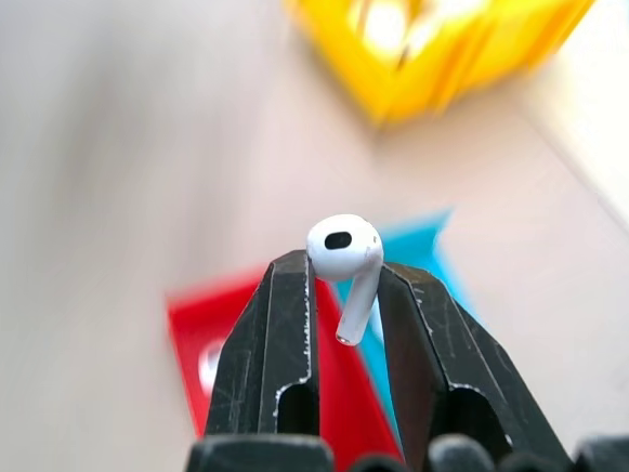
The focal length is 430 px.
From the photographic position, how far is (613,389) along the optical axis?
193mm

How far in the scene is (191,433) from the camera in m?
0.165

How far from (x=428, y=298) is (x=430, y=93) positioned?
0.201 metres

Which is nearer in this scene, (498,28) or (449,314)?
(449,314)

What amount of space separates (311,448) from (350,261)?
5.0 cm

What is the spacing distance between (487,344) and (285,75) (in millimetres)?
224

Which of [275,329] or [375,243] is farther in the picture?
[375,243]

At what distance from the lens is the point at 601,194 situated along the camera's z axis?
0.245 meters

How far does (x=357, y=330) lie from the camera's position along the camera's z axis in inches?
4.38

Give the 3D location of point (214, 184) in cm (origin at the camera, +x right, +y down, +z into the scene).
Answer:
(-5.1, -2.6, 21.9)

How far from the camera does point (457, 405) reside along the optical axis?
0.202 feet

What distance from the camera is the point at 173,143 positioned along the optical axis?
0.750 ft

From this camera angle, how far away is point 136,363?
17.2 cm

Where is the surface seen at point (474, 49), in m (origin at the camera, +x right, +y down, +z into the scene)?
(0.087, -0.101, 0.231)

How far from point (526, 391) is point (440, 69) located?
0.209 meters

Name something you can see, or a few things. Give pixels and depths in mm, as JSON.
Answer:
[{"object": "white earbud", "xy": [344, 258], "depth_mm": 95}]

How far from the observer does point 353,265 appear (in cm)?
9.5

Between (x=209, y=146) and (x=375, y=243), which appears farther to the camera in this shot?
(x=209, y=146)
